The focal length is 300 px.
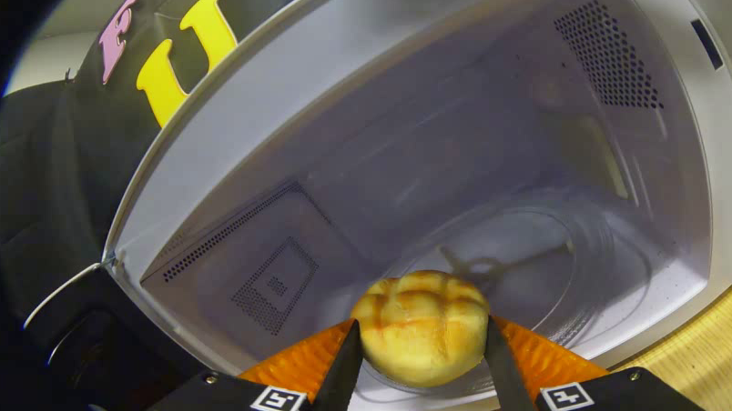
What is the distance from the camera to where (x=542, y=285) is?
7.28 inches

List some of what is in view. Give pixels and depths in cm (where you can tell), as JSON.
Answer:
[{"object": "round golden bread bun", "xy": [420, 330], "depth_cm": 11.2}, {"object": "glass turntable", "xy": [553, 256]}, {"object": "dark microwave door", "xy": [98, 338]}]

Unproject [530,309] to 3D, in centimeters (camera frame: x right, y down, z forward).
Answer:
(11.1, 8.5, 17.3)

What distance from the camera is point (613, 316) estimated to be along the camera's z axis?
0.367 ft

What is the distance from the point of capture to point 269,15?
0.40 metres

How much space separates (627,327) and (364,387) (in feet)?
0.59

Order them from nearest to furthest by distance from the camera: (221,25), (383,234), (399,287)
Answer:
1. (399,287)
2. (383,234)
3. (221,25)

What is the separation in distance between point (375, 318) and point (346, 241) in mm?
232

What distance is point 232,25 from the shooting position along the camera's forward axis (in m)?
0.41

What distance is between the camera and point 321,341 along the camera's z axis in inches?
4.64

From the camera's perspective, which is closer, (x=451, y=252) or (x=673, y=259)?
(x=673, y=259)

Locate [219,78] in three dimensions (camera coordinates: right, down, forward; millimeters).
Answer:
(-48, -44, 77)

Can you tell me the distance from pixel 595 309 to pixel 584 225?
98 mm

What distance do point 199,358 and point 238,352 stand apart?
0.03 m

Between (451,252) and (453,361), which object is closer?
(453,361)

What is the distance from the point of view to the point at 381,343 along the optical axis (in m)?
0.12

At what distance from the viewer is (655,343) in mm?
87

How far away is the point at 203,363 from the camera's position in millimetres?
129
